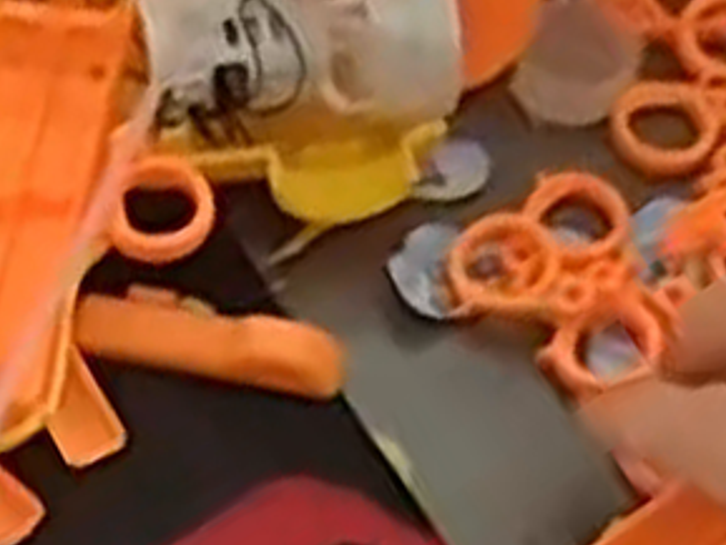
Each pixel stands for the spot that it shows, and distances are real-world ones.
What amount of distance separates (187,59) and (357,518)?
0.364 ft

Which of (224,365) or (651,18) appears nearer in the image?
(224,365)

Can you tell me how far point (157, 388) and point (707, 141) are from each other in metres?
0.15

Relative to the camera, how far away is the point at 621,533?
402 mm

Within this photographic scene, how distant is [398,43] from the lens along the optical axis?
43.8cm

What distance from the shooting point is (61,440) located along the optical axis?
41.5 centimetres

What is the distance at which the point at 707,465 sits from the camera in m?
0.36

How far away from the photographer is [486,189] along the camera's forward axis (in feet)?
1.54

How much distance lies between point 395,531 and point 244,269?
73 millimetres

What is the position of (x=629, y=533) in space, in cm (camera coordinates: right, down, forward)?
(5.4, 5.3, 40.2)

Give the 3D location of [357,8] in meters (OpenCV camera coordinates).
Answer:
(-0.001, -0.058, 0.433)

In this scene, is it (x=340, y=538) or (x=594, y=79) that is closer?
(x=340, y=538)

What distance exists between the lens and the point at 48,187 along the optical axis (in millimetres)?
428

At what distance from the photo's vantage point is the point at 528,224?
1.462ft

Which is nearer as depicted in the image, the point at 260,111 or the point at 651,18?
the point at 260,111

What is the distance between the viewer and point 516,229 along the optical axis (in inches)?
17.57

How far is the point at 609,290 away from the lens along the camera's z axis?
1.438 feet

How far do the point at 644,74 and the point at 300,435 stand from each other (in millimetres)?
131

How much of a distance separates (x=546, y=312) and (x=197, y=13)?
104 millimetres

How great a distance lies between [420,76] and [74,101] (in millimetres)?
79

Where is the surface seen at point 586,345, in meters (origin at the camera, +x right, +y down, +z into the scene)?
(0.050, 0.016, 0.445)
